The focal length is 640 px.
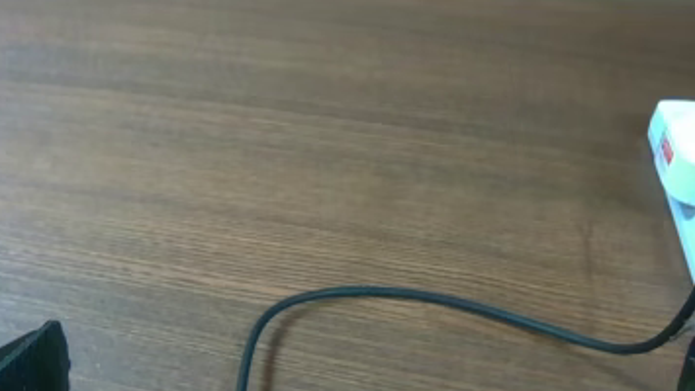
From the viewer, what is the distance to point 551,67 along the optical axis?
1.490 ft

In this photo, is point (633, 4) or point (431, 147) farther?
point (633, 4)

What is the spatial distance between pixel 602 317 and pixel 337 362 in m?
0.12

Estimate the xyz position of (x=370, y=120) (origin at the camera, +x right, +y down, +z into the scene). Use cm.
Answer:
(1.5, -4.8, 40.0)

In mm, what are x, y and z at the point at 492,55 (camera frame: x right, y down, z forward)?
(109, -105, 466)

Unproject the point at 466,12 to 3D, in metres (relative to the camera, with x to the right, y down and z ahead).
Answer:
(0.101, -0.155, 0.522)

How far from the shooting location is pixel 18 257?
0.31m

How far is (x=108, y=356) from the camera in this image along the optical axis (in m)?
0.27

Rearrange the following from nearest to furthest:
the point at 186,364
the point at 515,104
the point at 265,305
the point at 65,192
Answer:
the point at 186,364 → the point at 265,305 → the point at 65,192 → the point at 515,104

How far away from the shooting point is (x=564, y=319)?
0.28 metres

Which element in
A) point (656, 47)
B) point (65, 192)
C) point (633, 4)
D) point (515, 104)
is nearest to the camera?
point (65, 192)

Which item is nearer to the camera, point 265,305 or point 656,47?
point 265,305

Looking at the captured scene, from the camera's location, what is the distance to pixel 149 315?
286 mm

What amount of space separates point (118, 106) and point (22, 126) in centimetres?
5.6

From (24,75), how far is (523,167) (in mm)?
339

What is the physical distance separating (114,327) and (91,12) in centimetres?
33.0

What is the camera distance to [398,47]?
18.68 inches

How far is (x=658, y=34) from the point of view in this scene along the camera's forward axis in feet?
1.64

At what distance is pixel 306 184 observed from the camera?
35.3 centimetres

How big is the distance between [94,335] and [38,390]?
0.652ft

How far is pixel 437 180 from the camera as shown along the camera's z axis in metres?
0.35

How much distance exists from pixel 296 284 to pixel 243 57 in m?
0.22

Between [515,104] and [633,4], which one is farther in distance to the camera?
[633,4]
